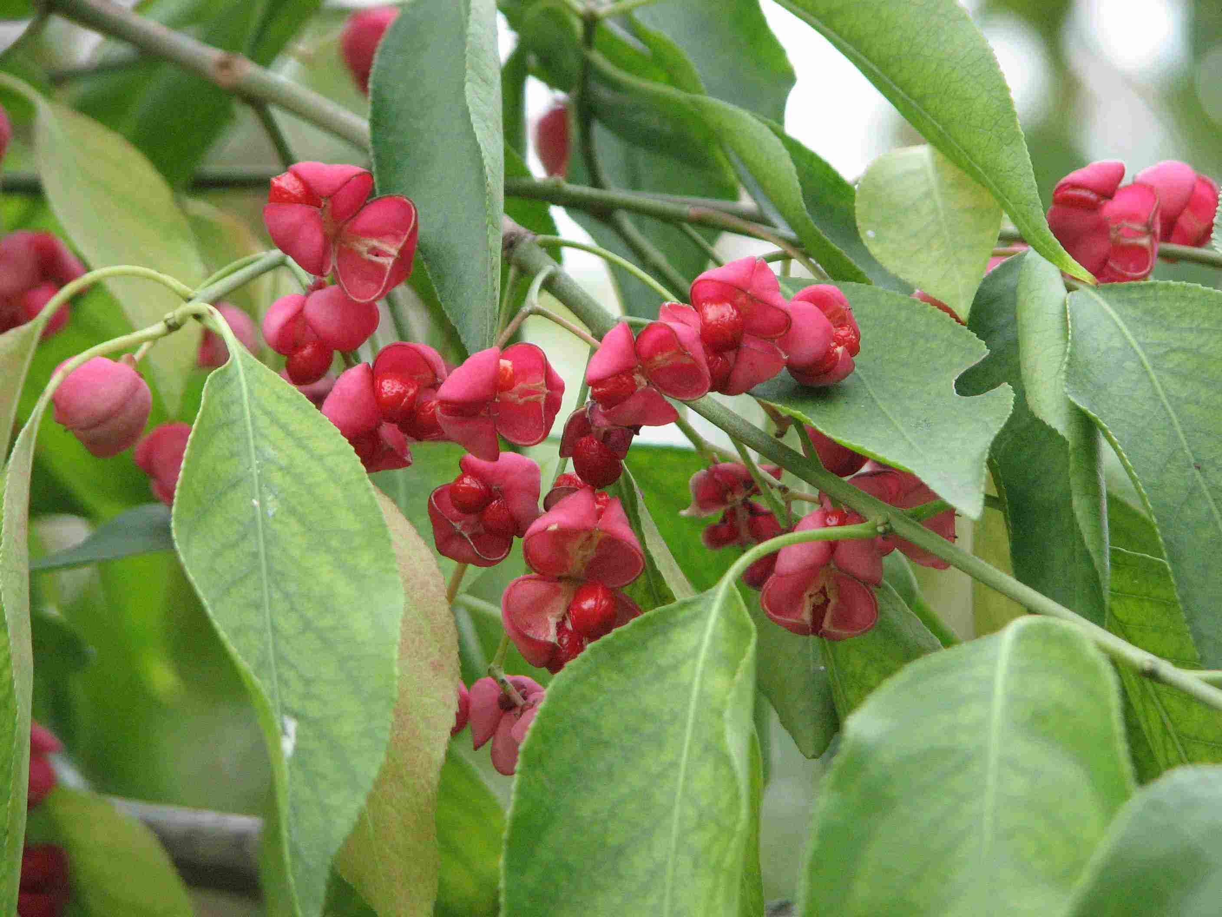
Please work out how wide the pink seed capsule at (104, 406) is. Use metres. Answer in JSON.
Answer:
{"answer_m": 0.012}
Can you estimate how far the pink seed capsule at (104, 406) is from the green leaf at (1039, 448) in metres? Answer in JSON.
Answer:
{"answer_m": 0.115}
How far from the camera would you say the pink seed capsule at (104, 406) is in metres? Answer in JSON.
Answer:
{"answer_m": 0.252}
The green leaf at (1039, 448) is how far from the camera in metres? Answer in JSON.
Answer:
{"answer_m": 0.237}
